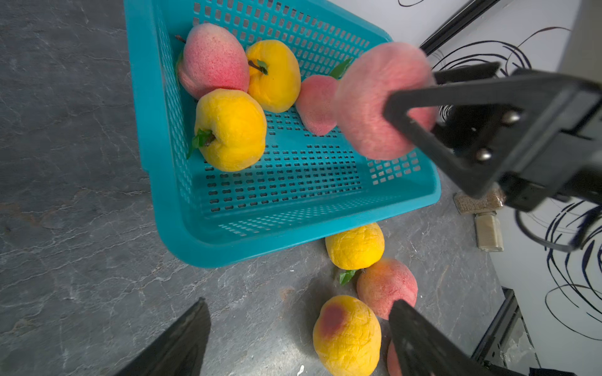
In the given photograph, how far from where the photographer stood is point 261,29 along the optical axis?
0.848 ft

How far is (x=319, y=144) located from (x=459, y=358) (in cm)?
30.5

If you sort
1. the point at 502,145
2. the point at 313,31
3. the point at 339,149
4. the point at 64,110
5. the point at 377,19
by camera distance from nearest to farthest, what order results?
the point at 502,145 → the point at 64,110 → the point at 313,31 → the point at 339,149 → the point at 377,19

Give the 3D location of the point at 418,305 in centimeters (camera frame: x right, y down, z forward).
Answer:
(21.8, 19.7, 38.3)

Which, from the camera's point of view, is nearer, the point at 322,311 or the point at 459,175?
the point at 459,175

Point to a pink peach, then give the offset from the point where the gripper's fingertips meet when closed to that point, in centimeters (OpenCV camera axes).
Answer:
[374,97], offset (5.2, -11.0, 5.0)

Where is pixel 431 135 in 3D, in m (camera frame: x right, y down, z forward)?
(0.085, -0.033, 0.135)

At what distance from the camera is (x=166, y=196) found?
0.126 metres

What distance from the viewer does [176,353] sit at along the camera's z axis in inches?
2.72

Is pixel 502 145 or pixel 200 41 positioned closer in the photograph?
pixel 502 145

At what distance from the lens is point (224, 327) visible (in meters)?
0.218

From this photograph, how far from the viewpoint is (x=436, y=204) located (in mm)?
501

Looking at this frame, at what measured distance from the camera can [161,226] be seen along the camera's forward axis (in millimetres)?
122

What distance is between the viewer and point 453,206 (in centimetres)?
54.7

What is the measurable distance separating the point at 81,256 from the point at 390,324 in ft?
0.783

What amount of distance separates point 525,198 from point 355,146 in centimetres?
10.9

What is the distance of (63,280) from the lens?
168mm

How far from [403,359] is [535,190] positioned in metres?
0.120
